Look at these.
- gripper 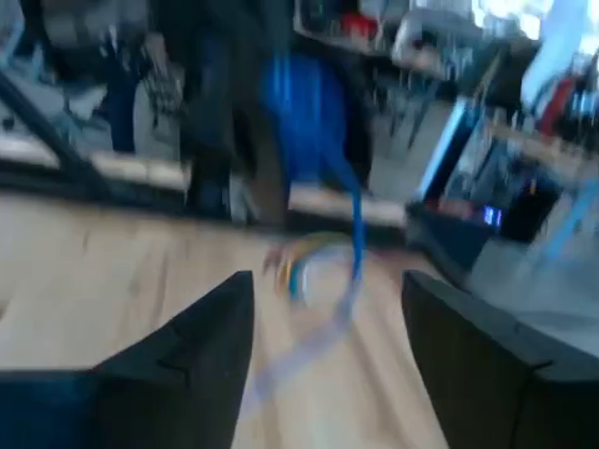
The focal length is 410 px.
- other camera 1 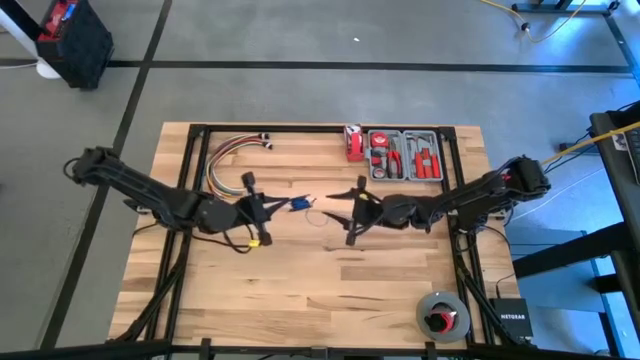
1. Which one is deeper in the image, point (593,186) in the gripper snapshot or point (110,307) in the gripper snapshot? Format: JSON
{"result": "point (593,186) in the gripper snapshot"}
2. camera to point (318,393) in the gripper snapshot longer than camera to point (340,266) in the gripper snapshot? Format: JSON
{"result": false}
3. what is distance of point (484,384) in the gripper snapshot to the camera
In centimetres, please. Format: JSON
{"result_cm": 6.9}
